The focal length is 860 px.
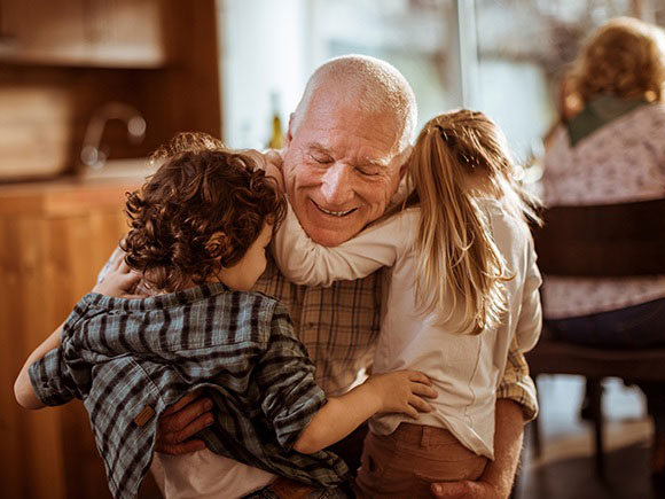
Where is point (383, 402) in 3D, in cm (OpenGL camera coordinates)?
(7, -22, -124)

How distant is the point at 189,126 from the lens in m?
5.46

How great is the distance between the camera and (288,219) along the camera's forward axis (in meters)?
1.31

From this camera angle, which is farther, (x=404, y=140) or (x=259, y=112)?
(x=259, y=112)

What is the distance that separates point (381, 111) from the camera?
50.5 inches

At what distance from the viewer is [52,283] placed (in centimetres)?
242

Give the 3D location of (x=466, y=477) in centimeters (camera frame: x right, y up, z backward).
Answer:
(21, -36, -135)

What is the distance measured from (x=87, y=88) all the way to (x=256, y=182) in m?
4.45

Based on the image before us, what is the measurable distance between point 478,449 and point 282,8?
14.7 feet

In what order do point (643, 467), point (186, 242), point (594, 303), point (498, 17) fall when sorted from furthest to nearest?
point (498, 17) > point (643, 467) > point (594, 303) > point (186, 242)

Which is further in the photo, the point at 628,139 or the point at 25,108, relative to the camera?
the point at 25,108

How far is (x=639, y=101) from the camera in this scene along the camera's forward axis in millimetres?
2596

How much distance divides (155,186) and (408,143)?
0.41m

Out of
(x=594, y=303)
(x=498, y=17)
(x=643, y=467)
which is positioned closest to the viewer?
(x=594, y=303)

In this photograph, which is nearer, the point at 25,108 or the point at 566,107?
the point at 566,107

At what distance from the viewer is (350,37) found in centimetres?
540

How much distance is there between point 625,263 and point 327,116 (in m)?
1.24

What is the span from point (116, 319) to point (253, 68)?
4.25 meters

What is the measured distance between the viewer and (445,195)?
1.30 m

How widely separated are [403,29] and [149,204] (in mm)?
4280

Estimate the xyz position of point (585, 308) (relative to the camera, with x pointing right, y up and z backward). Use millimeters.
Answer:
(721, -167, -2467)

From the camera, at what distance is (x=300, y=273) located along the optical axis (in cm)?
131

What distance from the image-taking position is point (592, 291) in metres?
2.48
